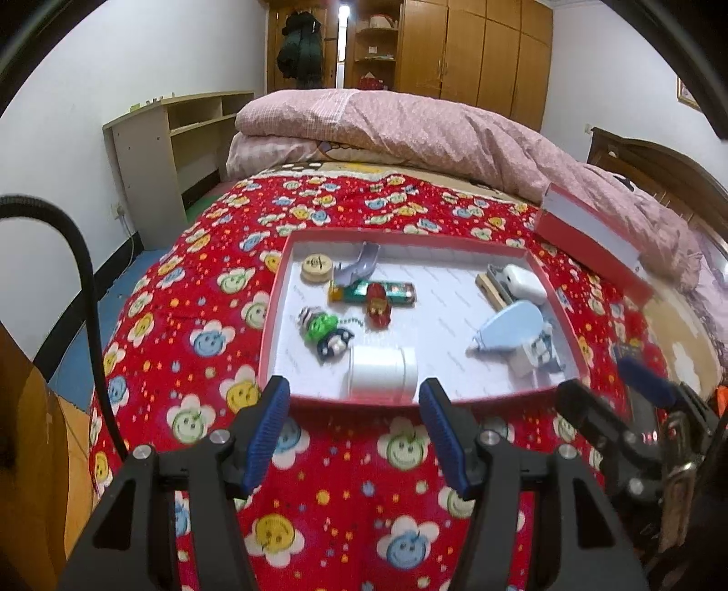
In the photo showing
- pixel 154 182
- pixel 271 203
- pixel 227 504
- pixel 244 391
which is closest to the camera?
pixel 227 504

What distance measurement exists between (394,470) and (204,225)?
407mm

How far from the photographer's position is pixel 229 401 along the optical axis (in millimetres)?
186

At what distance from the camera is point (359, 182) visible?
0.495 m

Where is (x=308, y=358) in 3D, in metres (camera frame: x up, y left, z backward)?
(-0.037, 0.034, -0.214)

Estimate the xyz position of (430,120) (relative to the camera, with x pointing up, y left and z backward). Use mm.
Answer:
(526, -216, -616)

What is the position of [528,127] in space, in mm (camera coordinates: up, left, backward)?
(1952, -1865, -2025)

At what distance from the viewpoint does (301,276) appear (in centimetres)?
27.1

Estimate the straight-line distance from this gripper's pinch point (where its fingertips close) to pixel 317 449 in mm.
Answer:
76

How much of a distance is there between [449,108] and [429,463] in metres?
0.882

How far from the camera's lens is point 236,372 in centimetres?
20.2

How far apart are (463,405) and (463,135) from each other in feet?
2.386

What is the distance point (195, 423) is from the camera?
6.76 inches

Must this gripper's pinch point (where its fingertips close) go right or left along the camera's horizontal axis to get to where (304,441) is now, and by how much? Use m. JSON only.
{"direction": "left", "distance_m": 0.033}

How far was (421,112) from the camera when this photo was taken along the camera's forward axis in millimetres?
624

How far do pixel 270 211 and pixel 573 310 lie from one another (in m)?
0.441

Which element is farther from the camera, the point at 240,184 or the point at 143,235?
the point at 143,235

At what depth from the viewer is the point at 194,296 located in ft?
0.804

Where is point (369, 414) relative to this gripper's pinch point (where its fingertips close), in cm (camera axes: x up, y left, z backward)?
(-3.9, -1.3, -5.9)

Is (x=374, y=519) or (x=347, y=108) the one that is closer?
(x=374, y=519)

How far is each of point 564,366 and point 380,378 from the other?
17.9 centimetres

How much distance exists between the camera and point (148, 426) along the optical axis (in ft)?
0.524

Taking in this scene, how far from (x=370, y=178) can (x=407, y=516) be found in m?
0.552

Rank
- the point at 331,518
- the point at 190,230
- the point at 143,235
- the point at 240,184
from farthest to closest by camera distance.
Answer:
1. the point at 143,235
2. the point at 240,184
3. the point at 190,230
4. the point at 331,518

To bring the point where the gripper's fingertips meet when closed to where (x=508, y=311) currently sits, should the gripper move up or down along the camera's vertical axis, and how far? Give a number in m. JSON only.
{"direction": "up", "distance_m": 0.035}

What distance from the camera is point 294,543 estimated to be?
0.129 m
